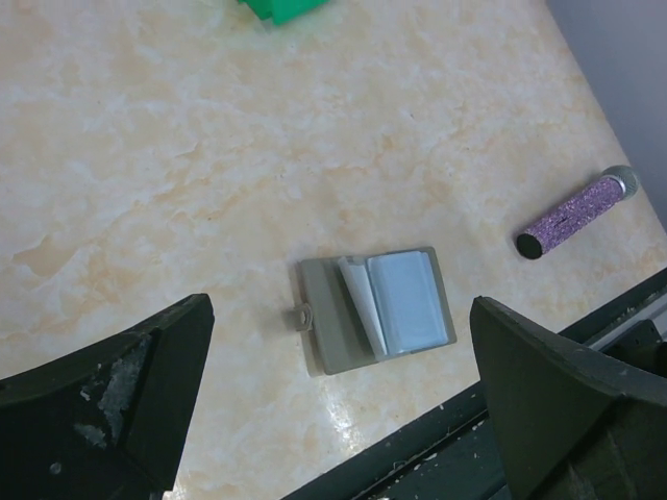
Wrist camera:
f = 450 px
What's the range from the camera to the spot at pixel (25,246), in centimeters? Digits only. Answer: 34.0
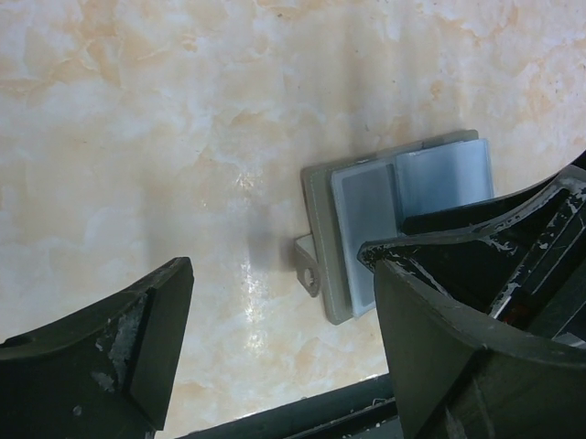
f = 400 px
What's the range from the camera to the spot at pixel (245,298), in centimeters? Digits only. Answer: 23.4
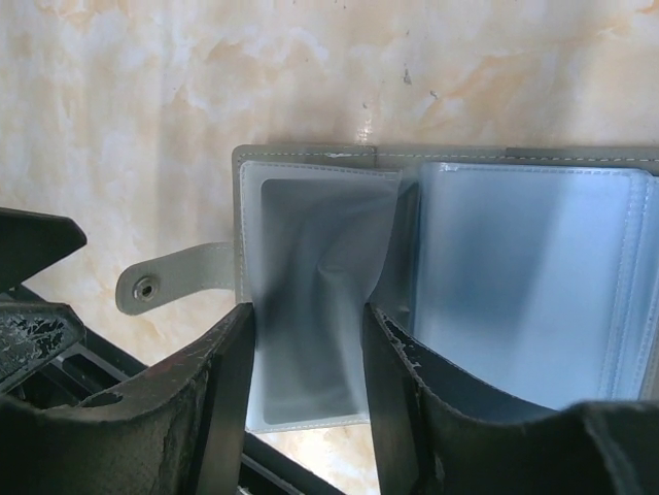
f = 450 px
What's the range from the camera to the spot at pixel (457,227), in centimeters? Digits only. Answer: 13.7
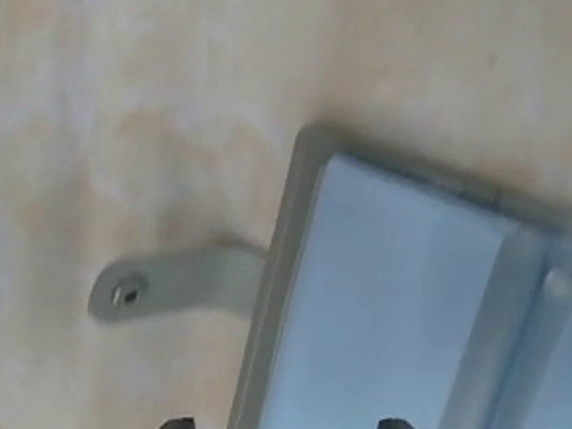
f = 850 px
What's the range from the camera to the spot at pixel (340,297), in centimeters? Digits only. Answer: 22.4
